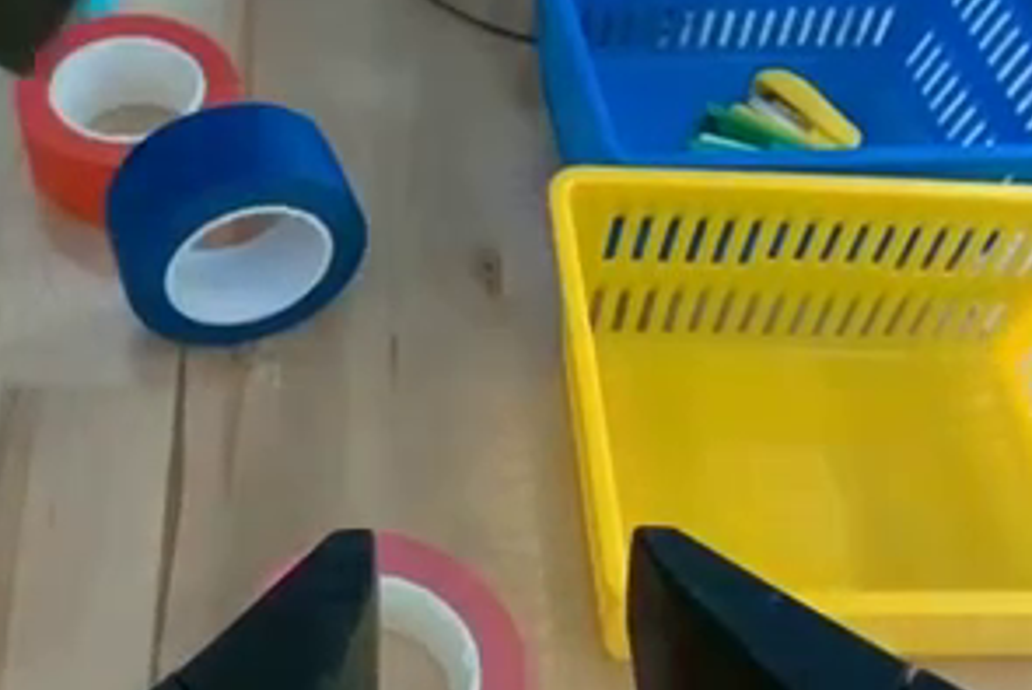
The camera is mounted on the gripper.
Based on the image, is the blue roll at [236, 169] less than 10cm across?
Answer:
Yes.
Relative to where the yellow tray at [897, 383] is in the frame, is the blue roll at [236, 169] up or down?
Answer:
Up.
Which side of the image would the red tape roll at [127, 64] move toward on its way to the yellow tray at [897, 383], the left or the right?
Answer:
Right.
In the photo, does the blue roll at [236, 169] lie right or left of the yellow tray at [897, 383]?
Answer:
Left.
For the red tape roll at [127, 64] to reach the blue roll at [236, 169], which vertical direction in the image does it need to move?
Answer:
Down.
